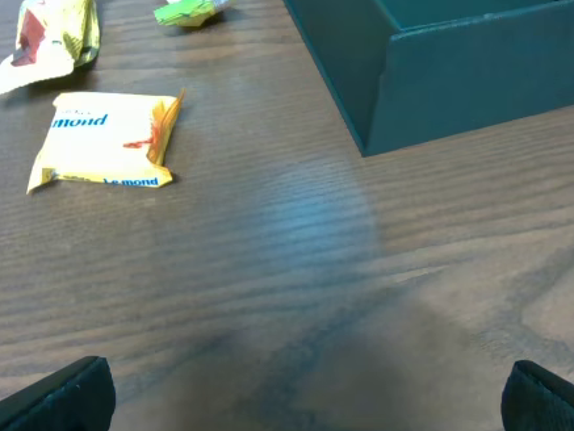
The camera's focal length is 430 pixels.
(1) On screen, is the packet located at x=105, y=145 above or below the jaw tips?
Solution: The packet located at x=105, y=145 appears above the jaw tips in the camera image.
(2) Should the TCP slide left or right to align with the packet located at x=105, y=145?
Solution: Going by the photo, left.
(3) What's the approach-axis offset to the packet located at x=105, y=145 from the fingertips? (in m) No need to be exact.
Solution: 0.14 m more.
